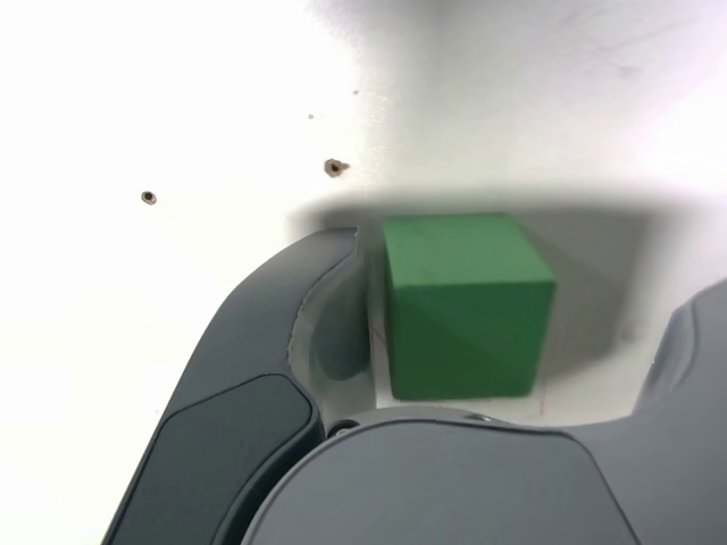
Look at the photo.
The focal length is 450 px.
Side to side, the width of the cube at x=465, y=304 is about 41 millimetres.
